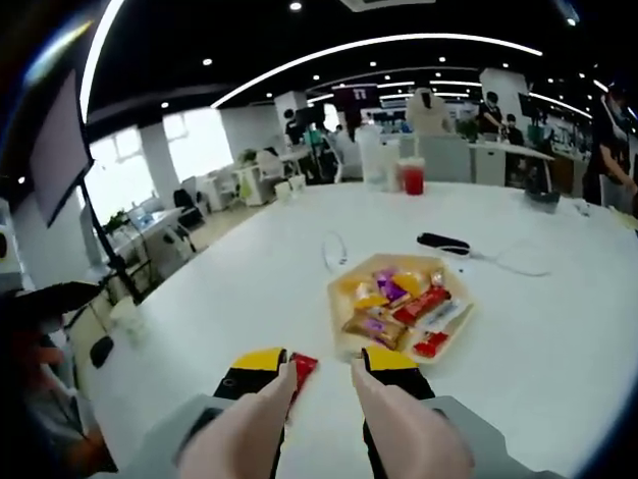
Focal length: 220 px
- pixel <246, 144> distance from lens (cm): 541.4
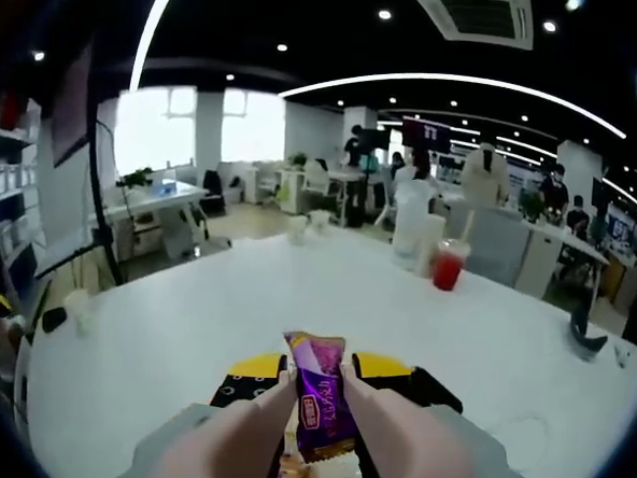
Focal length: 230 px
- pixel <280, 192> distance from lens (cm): 404.1
